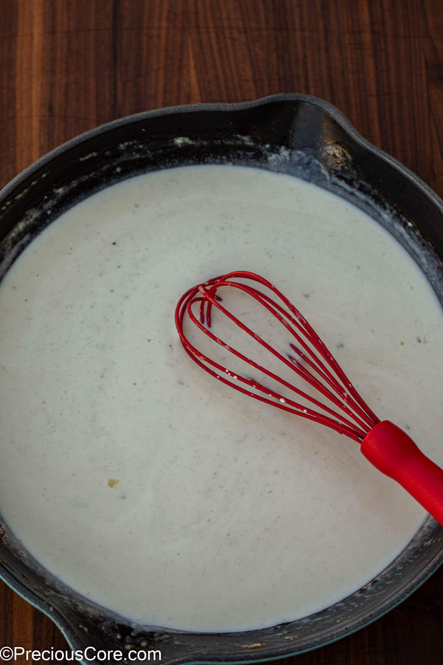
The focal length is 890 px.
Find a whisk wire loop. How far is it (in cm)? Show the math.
Position in the image: (305, 353)
Endpoints: (189, 289), (370, 427)
Apparent size = √((370 − 189)² + (427 − 289)²) = 228 px
Physical size ≈ 12.7 cm
Distance = focal length × physical size / apparent size = 890 × 12.7 / 228 = 49.6 cm
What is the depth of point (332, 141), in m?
0.52
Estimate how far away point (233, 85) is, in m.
0.56
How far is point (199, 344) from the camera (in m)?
0.51
